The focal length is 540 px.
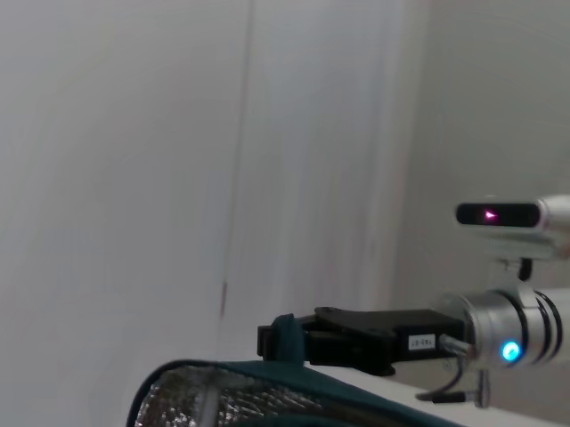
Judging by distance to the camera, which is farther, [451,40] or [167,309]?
[451,40]

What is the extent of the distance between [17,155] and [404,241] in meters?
1.54

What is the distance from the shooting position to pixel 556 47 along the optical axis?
1.60 metres

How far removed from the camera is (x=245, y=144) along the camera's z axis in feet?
2.19

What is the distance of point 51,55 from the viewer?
383mm

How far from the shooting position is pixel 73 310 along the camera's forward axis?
0.44 metres

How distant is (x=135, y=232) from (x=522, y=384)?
4.991 ft

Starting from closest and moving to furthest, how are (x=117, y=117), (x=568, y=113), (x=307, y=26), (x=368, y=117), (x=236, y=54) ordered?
(x=117, y=117) → (x=236, y=54) → (x=307, y=26) → (x=368, y=117) → (x=568, y=113)

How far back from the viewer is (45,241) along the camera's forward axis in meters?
0.41

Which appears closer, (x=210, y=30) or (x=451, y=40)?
(x=210, y=30)

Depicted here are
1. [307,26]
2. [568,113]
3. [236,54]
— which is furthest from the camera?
[568,113]

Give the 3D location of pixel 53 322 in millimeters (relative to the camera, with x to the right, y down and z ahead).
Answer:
(-175, 83, 425)

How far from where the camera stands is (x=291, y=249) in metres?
0.87

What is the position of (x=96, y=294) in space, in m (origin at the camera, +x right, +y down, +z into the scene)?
(-0.156, 0.067, 0.465)

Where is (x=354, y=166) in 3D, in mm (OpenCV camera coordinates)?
(157, -104, 1128)

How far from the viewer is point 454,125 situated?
1.72m

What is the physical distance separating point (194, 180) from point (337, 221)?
54.7cm

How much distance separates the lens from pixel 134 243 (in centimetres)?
49.9

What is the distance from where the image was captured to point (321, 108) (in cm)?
89.1

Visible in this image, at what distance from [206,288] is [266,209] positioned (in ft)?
0.55

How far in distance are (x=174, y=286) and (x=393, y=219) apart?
1137mm

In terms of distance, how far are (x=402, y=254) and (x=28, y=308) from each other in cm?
151.4

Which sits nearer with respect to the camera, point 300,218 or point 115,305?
point 115,305
